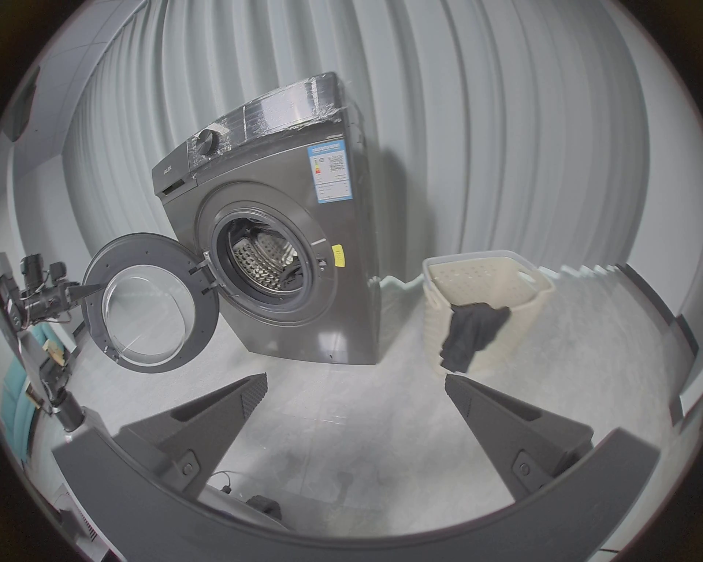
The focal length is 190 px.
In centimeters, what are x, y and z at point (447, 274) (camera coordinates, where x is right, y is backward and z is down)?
(33.7, -63.4, -2.0)

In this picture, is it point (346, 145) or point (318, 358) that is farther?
point (318, 358)

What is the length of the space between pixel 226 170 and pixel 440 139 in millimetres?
831

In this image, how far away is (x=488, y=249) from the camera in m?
0.888

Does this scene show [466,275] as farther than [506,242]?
No

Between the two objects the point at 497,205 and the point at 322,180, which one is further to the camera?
the point at 497,205

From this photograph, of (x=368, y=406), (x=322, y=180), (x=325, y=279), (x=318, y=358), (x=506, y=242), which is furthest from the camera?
(x=506, y=242)

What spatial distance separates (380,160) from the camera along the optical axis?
2.541 feet

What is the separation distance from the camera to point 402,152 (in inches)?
27.37

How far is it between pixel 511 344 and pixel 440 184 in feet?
2.417

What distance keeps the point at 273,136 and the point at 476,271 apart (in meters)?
0.732

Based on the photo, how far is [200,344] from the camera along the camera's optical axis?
529 mm

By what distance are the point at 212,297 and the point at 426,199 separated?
39.04 inches

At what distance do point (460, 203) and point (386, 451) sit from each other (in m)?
1.014

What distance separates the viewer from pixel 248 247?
77.2cm

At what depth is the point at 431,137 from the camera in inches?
26.86

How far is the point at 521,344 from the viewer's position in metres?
0.615

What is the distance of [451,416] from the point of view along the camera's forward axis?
483mm

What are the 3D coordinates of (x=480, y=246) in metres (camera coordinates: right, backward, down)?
(0.674, -0.881, -0.178)

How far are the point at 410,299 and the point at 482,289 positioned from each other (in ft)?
1.240

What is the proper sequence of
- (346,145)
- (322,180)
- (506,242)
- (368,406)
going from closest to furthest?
1. (346,145)
2. (322,180)
3. (368,406)
4. (506,242)

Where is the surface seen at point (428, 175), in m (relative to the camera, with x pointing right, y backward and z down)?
(0.361, -0.792, -0.497)

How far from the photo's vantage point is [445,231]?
2.929ft
